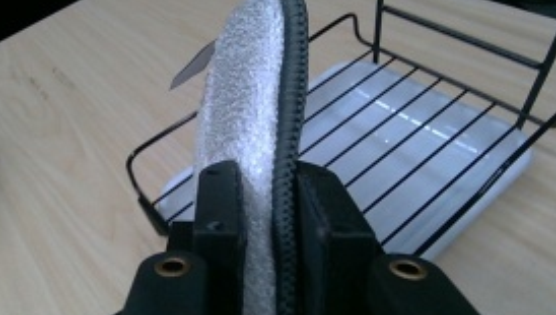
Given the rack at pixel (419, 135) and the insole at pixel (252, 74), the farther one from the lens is the rack.
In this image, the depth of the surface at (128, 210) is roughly 29 cm.
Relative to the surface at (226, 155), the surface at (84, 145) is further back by 22 cm.
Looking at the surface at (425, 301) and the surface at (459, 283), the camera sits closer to the surface at (425, 301).
